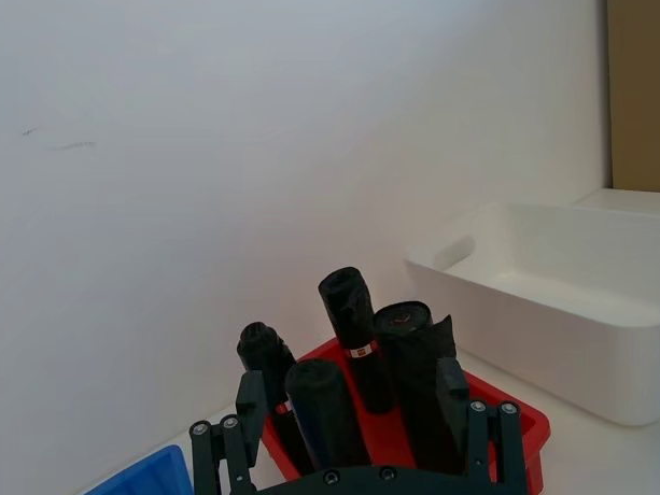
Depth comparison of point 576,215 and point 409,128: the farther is point 409,128.
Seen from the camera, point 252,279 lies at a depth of 524 mm.
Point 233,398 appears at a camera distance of 543 mm.
